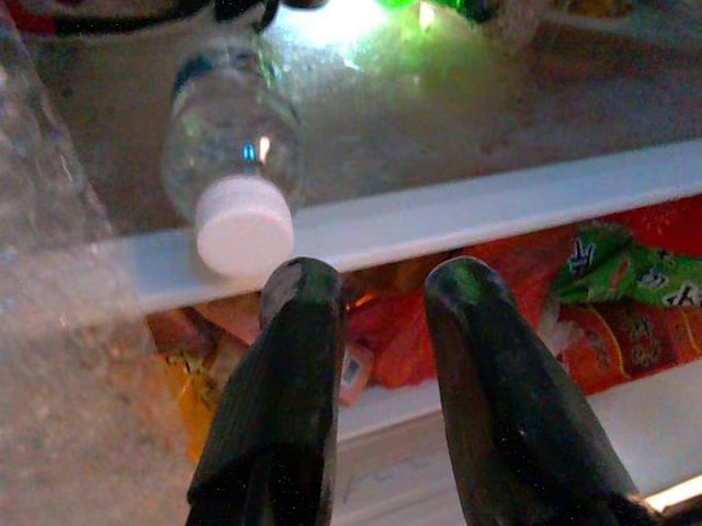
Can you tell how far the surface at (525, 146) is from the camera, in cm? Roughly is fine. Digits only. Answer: 28
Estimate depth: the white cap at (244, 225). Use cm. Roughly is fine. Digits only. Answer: 16
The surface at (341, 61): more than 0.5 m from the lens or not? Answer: No
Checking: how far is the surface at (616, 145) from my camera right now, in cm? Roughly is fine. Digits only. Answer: 29
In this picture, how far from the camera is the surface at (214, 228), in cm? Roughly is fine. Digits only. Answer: 16
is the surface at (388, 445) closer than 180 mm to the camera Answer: No
